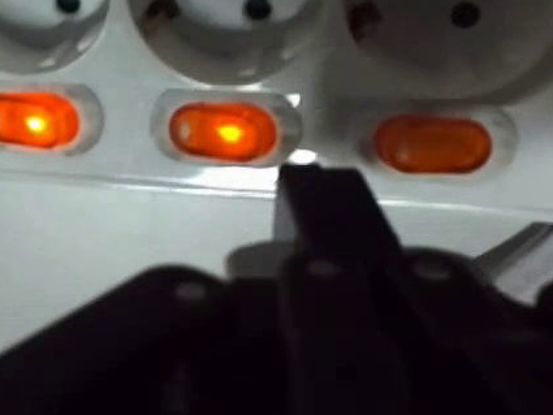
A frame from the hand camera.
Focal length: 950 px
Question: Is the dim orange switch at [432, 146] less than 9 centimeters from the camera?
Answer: nope

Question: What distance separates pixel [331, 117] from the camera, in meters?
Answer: 0.194 meters

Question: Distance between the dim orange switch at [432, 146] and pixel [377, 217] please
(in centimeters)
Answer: 4.8 centimeters

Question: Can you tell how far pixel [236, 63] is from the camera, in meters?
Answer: 0.196 meters

